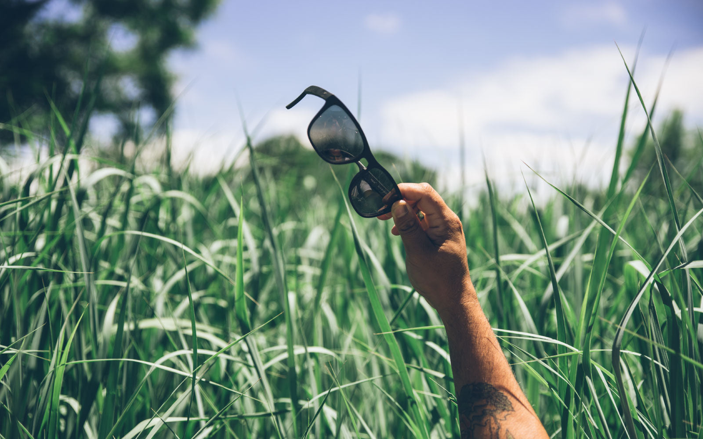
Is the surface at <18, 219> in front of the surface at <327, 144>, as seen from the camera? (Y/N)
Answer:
N
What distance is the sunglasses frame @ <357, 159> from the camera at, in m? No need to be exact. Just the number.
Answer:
0.40
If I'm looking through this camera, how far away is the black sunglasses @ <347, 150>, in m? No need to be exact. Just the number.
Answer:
0.40
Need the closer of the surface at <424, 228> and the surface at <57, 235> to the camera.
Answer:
surface at <424, 228>
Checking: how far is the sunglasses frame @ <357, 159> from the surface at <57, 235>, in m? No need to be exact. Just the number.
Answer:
0.36
